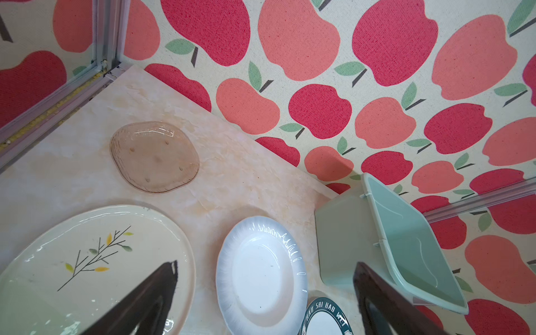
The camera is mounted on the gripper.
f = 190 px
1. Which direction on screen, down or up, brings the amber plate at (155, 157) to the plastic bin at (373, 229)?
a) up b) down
b
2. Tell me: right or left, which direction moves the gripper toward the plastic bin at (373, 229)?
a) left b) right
b
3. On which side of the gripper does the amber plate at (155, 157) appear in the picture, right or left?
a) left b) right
a
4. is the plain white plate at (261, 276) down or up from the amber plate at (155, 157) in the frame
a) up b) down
b
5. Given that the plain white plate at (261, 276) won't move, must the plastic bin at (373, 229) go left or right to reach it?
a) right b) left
b
